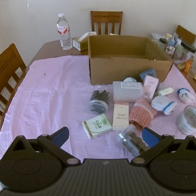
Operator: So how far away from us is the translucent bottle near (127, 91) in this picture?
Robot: About 276 millimetres
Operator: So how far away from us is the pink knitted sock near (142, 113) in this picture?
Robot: About 254 millimetres
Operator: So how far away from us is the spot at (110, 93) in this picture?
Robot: About 340 millimetres
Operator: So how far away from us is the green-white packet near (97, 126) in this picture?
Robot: About 256 millimetres
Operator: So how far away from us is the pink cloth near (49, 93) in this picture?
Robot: About 342 millimetres
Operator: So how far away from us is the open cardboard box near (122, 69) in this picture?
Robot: About 314 millimetres
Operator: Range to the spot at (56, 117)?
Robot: About 287 millimetres
